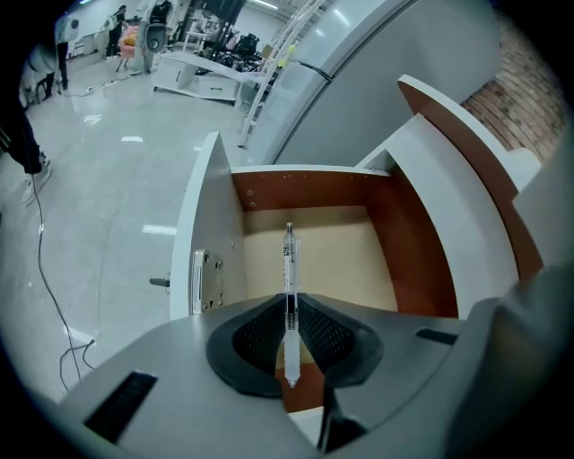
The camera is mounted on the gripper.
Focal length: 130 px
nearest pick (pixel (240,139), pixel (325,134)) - pixel (325,134)
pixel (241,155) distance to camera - 34.7 inches
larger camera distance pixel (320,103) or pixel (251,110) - pixel (251,110)
